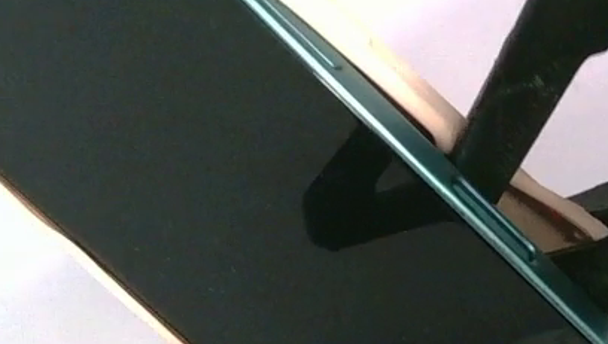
**what depth is pixel (300, 24) at
Give it in m. Format: JSON**
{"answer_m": 0.096}

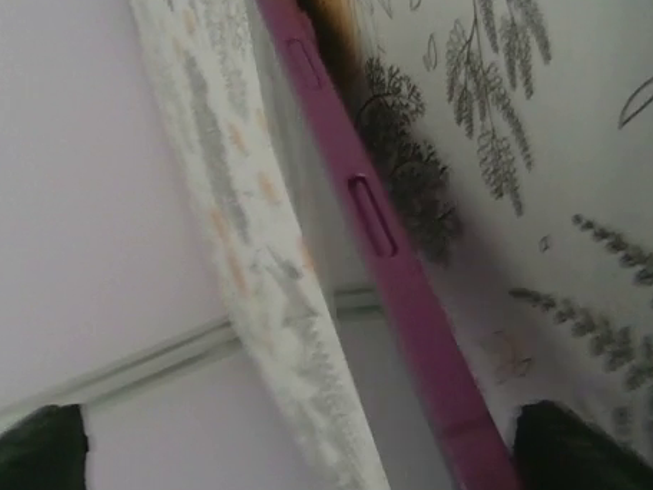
**what depth is pixel (613, 407) at
Give it in m. Format: JSON**
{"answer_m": 0.105}

